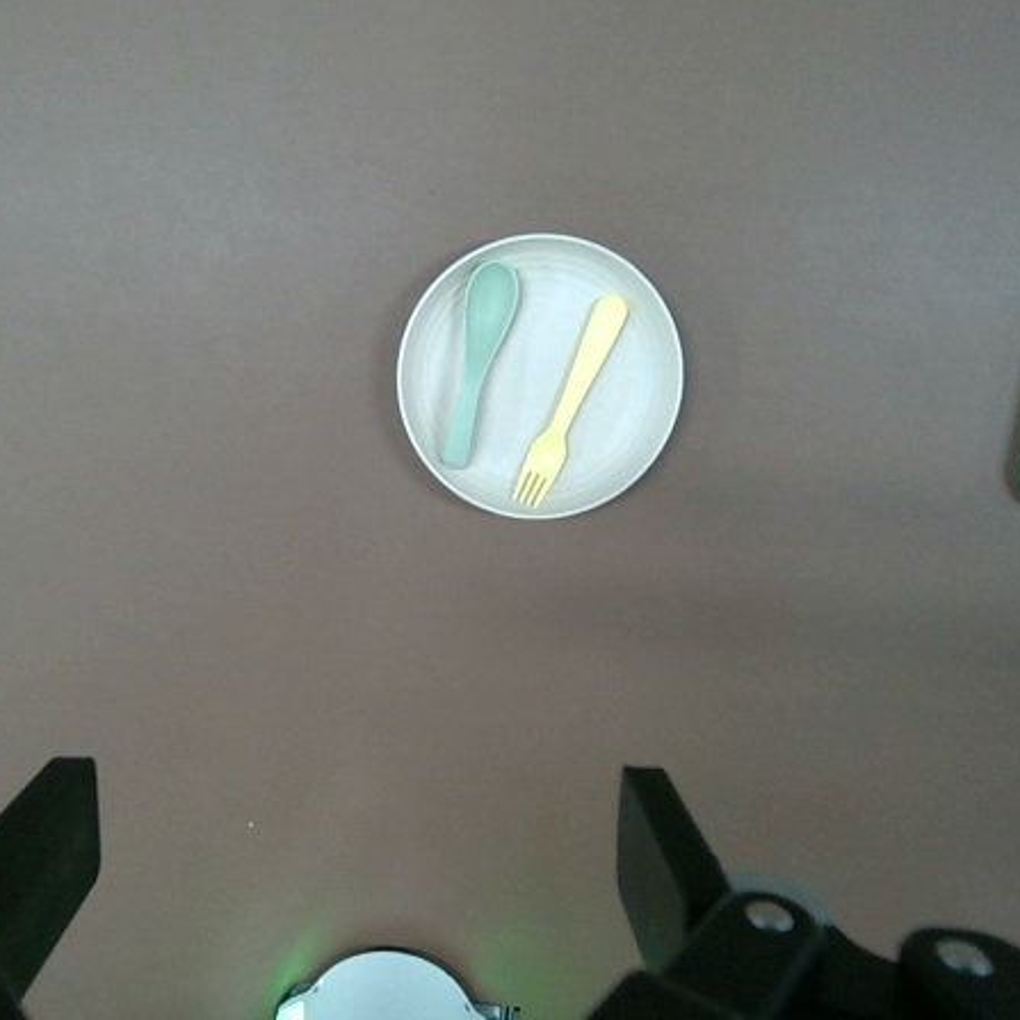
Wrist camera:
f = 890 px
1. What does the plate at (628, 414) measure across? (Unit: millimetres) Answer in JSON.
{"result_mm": 202}
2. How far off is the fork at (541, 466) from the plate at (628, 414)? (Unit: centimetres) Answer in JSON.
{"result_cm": 7.3}
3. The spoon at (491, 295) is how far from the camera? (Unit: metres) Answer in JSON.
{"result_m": 0.622}
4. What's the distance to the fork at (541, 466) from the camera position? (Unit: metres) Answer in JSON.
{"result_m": 0.644}
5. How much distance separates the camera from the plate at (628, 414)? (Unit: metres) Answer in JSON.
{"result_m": 0.641}
